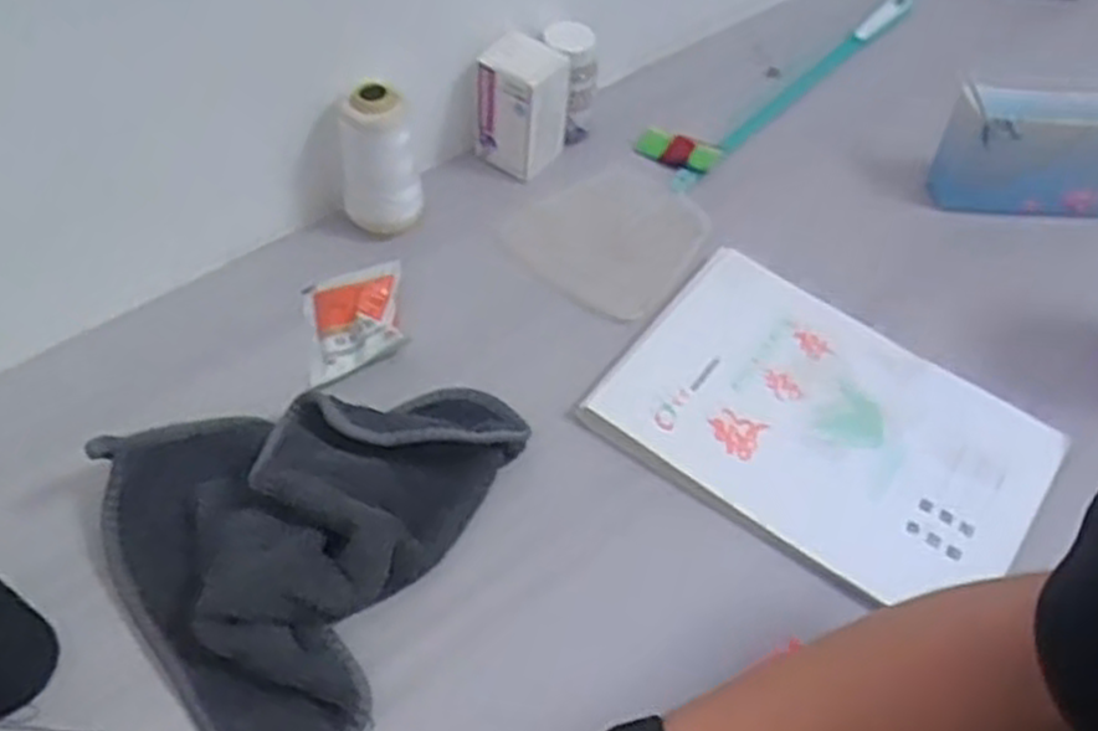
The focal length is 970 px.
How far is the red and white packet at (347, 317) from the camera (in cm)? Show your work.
Edges: (399, 262), (310, 386)
True size: about 9.8 cm
Size in pixels = sqrt((399 - 310)^2 + (386 - 262)^2) = 153 px
Distance from the camera = focal length * true size / size in pixels = 970 * 9.8 / 153 = 62.1 cm
